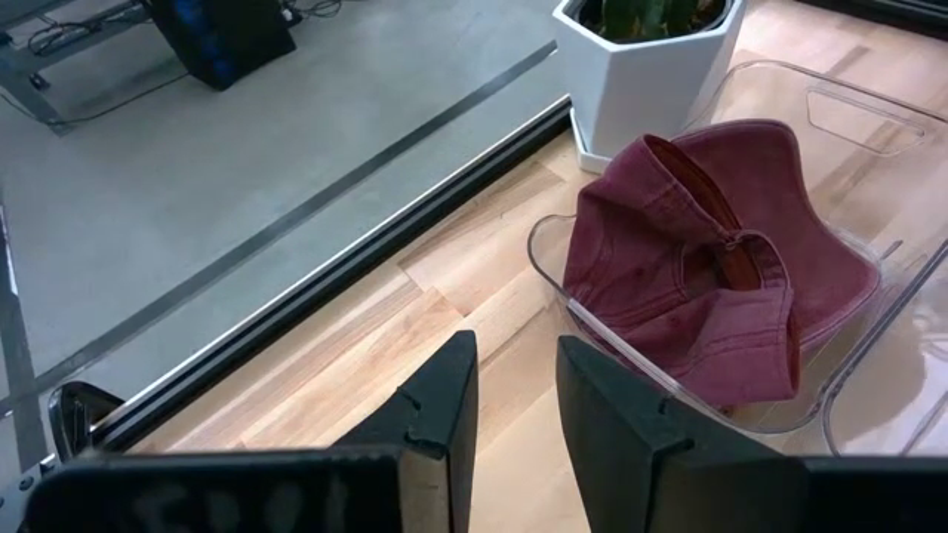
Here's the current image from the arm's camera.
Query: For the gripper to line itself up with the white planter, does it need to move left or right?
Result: Right.
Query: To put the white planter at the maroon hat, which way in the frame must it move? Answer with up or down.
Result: Down.
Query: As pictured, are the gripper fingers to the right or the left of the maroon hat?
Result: Left.
